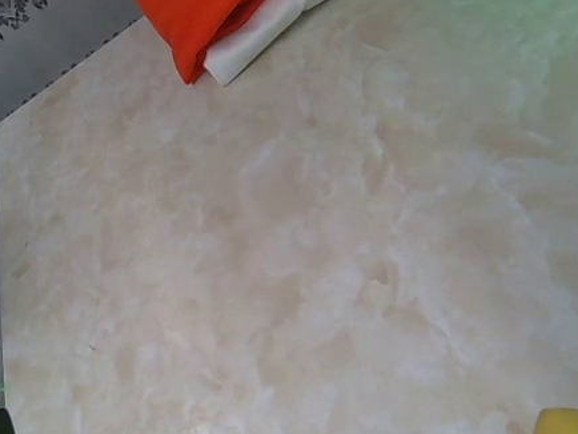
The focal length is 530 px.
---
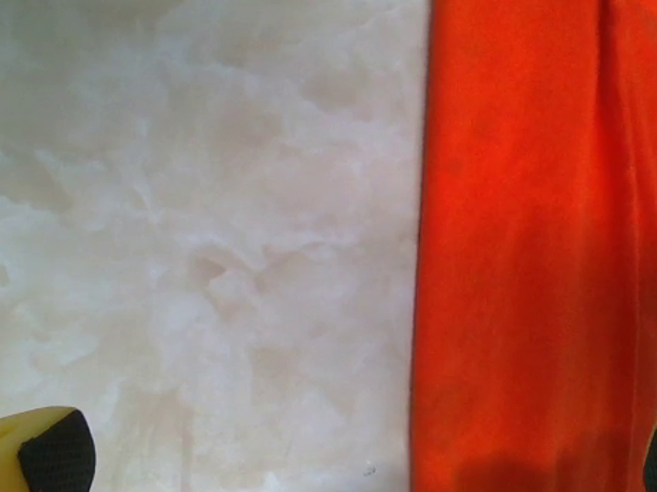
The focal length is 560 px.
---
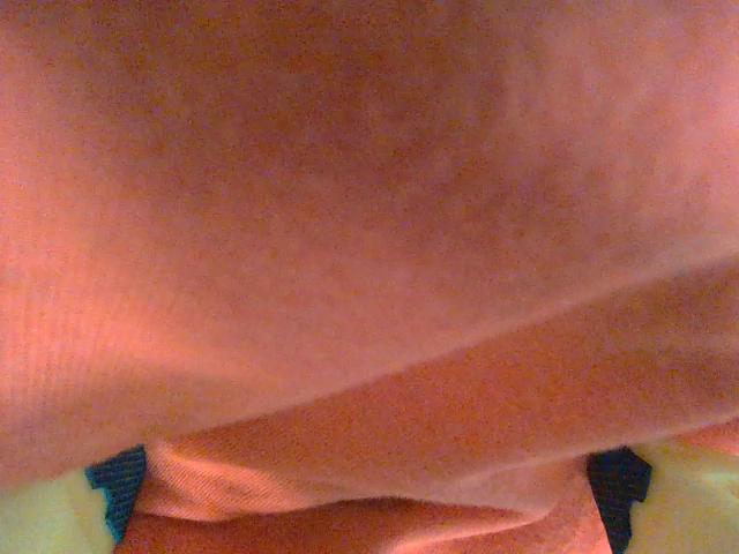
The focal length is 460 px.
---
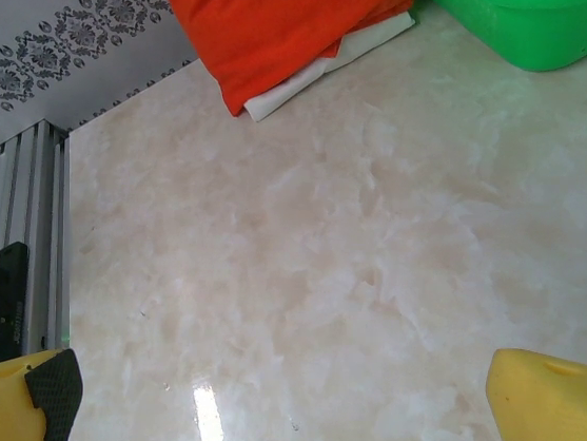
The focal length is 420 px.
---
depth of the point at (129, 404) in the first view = 29.9 cm.
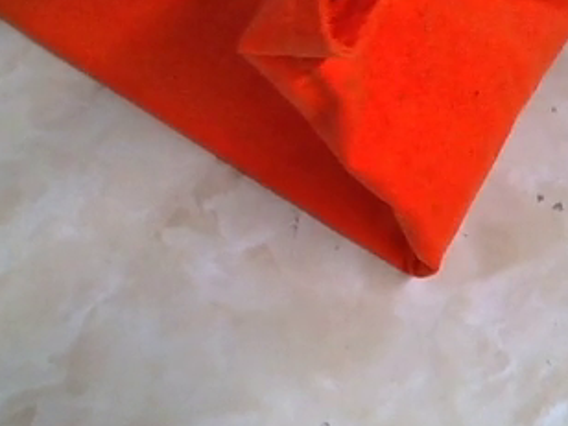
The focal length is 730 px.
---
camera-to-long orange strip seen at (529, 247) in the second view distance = 26.6 cm.
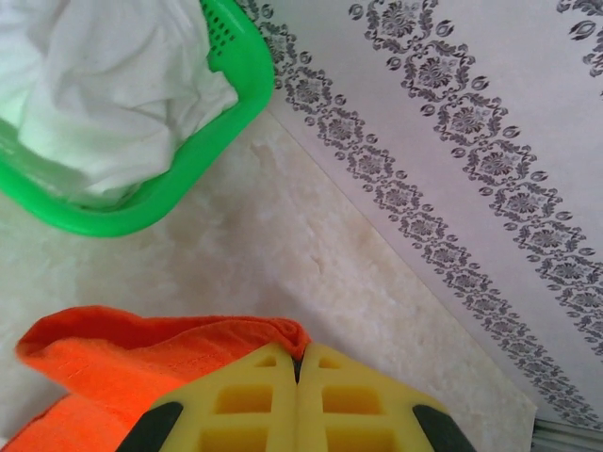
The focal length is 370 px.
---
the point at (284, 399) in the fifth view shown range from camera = 27.9 cm.
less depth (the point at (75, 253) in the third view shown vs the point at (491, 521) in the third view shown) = The point at (75, 253) in the third view shown.
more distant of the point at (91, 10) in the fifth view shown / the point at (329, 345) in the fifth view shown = The point at (91, 10) in the fifth view shown.
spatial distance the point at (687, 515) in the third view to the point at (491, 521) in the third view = 3.9 cm.
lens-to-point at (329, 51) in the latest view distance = 38.1 cm.
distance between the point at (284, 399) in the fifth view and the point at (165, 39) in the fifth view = 17.1 cm.
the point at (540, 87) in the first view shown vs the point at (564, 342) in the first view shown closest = The point at (564, 342) in the first view shown.
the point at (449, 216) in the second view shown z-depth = 24.8 cm.
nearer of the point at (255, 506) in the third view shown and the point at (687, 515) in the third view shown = The point at (687, 515) in the third view shown.
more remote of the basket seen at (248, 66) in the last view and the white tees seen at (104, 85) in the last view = The basket.
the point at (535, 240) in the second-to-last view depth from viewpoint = 31.4 cm.
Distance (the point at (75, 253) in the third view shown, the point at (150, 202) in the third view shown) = 1.4 cm.
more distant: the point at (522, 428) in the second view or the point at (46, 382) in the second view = The point at (522, 428) in the second view.
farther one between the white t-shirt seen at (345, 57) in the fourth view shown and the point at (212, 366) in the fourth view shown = The white t-shirt seen at (345, 57) in the fourth view shown.
